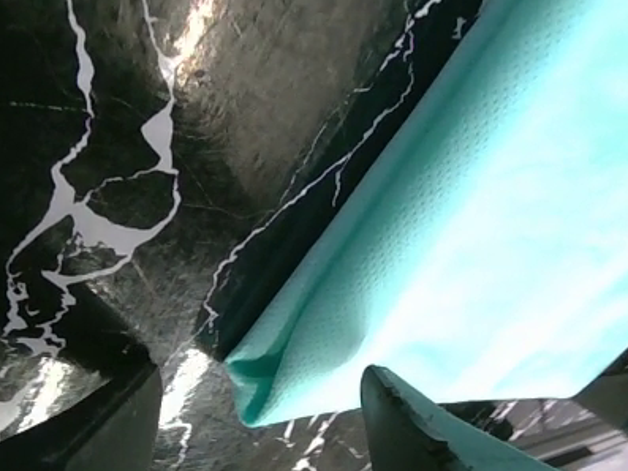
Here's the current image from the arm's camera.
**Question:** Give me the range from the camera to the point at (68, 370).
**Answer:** 5.0 inches

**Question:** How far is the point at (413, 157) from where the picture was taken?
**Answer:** 5.3 inches

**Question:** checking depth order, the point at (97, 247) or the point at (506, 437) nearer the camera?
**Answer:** the point at (97, 247)

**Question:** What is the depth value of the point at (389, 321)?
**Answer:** 6.3 inches

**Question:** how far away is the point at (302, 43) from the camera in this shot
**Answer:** 4.4 inches

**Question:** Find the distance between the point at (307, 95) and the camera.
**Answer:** 4.7 inches

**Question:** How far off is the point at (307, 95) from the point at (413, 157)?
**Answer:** 1.1 inches

